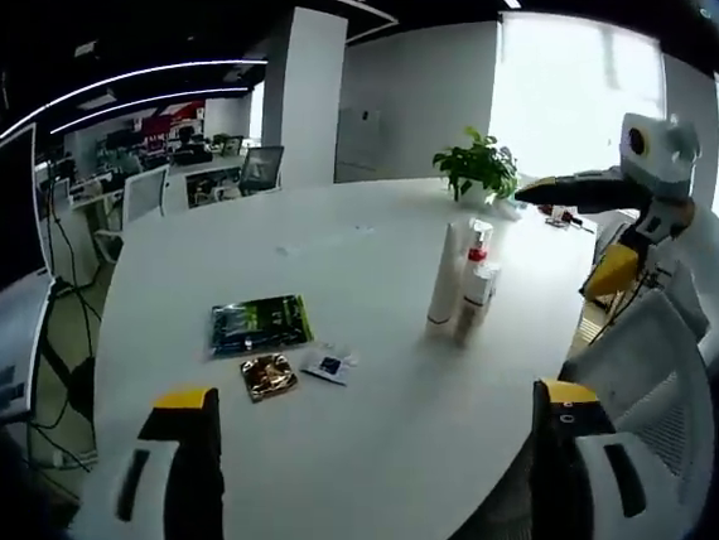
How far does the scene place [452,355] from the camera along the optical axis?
34.6 cm

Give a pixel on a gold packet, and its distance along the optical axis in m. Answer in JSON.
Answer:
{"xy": [268, 376], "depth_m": 0.299}

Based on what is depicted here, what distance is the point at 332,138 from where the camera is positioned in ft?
9.632

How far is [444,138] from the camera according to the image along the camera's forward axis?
8.415 feet

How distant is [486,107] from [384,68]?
1599mm

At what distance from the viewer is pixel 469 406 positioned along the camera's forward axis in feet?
0.882

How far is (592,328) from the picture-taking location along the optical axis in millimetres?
1440

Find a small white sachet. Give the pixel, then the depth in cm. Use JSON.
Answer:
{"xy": [329, 365], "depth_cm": 32.4}

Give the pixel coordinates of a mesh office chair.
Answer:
[645, 379]

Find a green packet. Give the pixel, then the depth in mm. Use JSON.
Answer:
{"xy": [261, 323], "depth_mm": 382}

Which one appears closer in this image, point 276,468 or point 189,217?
point 276,468

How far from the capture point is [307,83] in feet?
7.852

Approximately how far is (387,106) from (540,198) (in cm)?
343.0

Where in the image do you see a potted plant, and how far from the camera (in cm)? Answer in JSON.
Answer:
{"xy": [478, 164], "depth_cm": 97.7}

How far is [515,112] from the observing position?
194.7cm

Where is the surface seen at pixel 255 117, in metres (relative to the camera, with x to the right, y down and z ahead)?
(-2.394, -3.368, 4.938)

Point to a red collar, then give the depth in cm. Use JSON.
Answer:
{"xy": [477, 254], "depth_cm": 34.7}

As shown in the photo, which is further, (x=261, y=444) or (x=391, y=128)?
(x=391, y=128)

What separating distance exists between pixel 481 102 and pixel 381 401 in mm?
2875

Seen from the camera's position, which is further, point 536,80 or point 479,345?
point 536,80

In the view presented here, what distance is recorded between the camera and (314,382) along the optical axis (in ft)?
0.985

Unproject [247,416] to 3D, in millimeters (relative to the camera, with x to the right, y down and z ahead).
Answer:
(-128, 164, 247)

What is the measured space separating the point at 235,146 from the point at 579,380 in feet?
13.693
